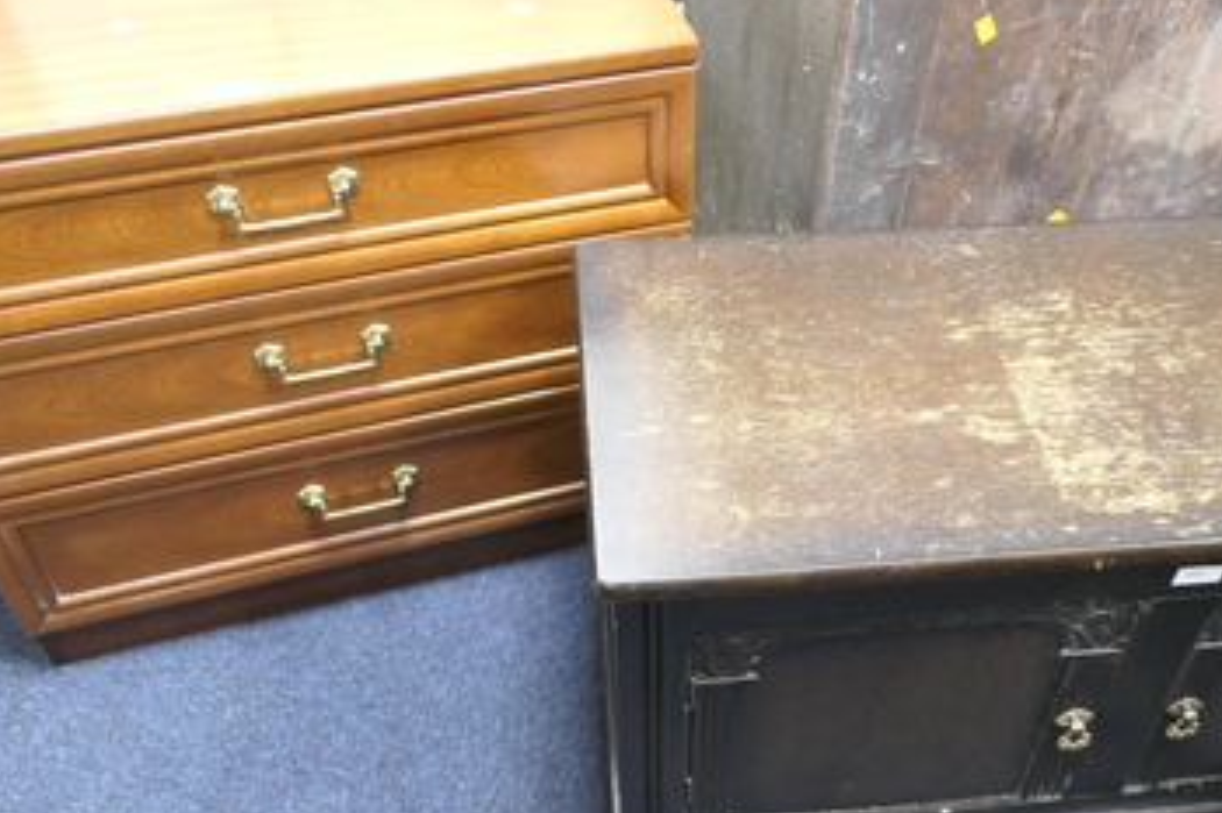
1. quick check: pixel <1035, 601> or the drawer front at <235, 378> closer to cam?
The nearer one is pixel <1035, 601>.
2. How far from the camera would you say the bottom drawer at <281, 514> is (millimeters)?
I'd say 1674 mm.
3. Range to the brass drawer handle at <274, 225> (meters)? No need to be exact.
Roughly 1.45 m.
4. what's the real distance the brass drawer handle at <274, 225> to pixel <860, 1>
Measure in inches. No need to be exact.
I'd say 23 in.
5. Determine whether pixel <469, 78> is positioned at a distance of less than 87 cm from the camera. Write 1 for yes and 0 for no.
0
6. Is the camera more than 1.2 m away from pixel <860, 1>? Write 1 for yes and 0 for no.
1
